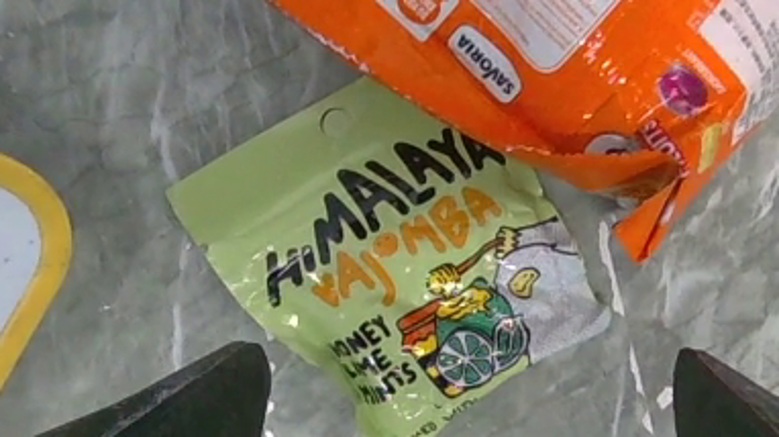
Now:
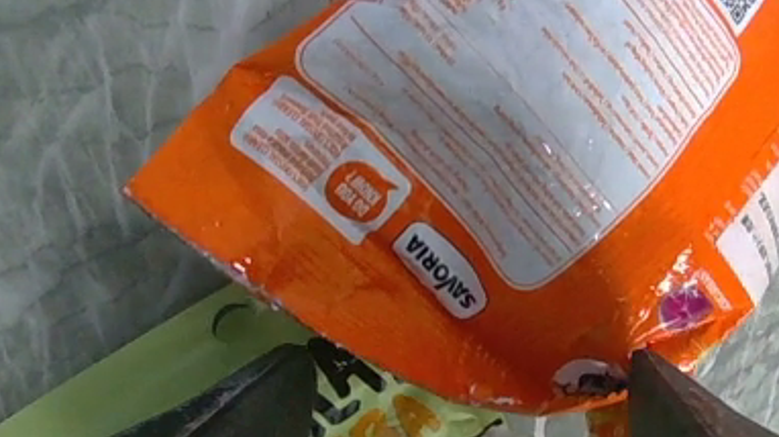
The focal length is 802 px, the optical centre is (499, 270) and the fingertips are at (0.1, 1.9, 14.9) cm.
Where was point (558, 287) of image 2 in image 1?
[571, 68]
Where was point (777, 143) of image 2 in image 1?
out of view
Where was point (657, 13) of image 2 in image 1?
out of view
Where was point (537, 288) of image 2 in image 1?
[556, 70]
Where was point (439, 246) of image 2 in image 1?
[482, 43]
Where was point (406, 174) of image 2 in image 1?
out of view
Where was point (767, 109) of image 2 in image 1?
out of view
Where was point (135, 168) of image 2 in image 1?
out of view
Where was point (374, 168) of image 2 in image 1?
out of view
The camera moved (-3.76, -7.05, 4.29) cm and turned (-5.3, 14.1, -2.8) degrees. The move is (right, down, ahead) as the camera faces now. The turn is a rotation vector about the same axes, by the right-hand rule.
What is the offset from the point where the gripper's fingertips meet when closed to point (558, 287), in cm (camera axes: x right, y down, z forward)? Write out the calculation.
Same point in image 1: (571, 68)
Lens distortion: small
With the camera's turn undone = (571, 68) rotated by (5.3, -14.1, 2.8) degrees = (384, -16)
Disparity in y = -16 - 287 = -303 px
Pixels from centre = -16 - 270 = -286 px
Depth = (focal length × move down - pixels from centre × move ahead) / disparity = (802 × (-7.05) - (-286) × 4.29) / (-303) = (-5654.1 - (-1226.94)) / (-303) = -4427.16 / (-303) = 14.6 cm
Right of the camera = (x - centre x) × depth / focal length = (558 - 499) × 14.6 / 802 = 1.1 cm
Down from the camera = (y - centre y) × depth / focal length = (287 - 270) × 14.6 / 802 = 0.3 cm
Offset = (right, down, depth) - fingertips = (1.1, 0.3, 14.6) - (0.1, 1.9, 14.9) = (1.0, -1.6, -0.3) cm
Is that point where the fingertips would close? maybe
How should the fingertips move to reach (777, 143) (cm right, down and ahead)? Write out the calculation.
Same point in image 1: out of view, so can't triangulate
Depth ≈ 15.6 cm
Right of the camera = (x - centre x) × depth / focal length = (777 - 499) × 15.6 / 802 = 5.4 cm
Down from the camera = (y - centre y) × depth / focal length = (143 - 270) × 15.6 / 802 = -2.5 cm
Offset = (right, down, depth) - fingertips = (5.4, -2.5, 15.6) - (0.1, 1.9, 14.9) = (5.3, -4.4, 0.7) cm
Is that point where the fingertips would close? no
